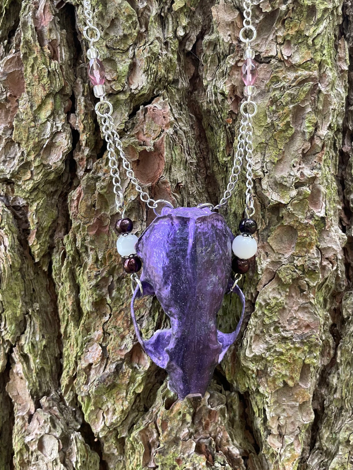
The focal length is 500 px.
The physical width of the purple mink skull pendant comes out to 3.7 centimeters.
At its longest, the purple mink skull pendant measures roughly 6.4 centimeters.
